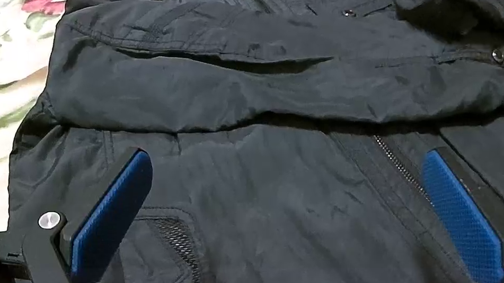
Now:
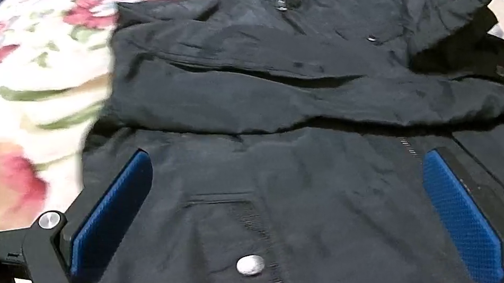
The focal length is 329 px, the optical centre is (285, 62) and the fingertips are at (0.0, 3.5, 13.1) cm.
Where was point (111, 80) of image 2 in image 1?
[48, 71]
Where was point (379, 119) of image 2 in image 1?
[346, 115]
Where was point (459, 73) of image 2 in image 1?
[451, 55]
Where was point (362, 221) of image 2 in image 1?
[315, 249]
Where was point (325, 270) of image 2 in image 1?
out of view
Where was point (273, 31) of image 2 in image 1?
[233, 8]
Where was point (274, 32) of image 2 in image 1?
[234, 9]
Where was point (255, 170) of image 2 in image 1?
[189, 179]
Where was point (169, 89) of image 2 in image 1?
[108, 79]
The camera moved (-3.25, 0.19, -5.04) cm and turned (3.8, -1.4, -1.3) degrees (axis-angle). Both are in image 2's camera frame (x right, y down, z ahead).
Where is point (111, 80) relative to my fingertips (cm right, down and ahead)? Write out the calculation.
In image 1: (48, 71)
Lens distortion: too large to triangulate
Depth by eye ≈ 28.8 cm
Right of the camera ≈ -16.9 cm
Down from the camera ≈ 1.7 cm
From the fingertips = (right, down, depth) - fingertips = (-16.9, 1.7, 28.8) - (0.0, 3.5, 13.1) = (-16.9, -1.8, 15.7) cm
Would closing now pinch that exact spot? no
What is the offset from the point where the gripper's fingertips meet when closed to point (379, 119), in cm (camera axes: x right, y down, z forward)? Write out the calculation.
In image 1: (346, 115)
Lens distortion: too large to triangulate
Depth by eye ≈ 26.0 cm
Right of the camera ≈ 7.8 cm
Down from the camera ≈ 4.7 cm
From the fingertips = (right, down, depth) - fingertips = (7.8, 4.7, 26.0) - (0.0, 3.5, 13.1) = (7.8, 1.2, 12.9) cm
Would closing now pinch that exact spot? no
